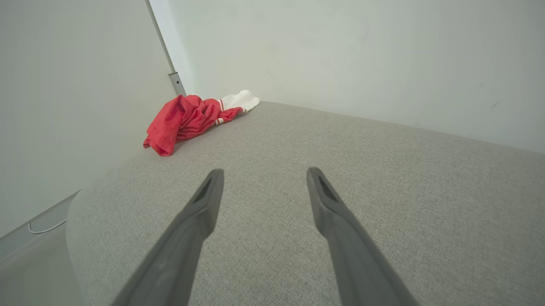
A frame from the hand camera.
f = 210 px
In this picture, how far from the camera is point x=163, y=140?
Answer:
~38.3 cm.
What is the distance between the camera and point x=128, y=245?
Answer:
~25.4 cm.
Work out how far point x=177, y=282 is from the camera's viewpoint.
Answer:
~6.0 cm.
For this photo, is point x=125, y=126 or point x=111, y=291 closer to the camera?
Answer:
Point x=111, y=291.
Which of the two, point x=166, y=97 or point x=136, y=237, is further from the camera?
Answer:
Point x=166, y=97.
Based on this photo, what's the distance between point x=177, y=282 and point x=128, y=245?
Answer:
~25.4 cm.
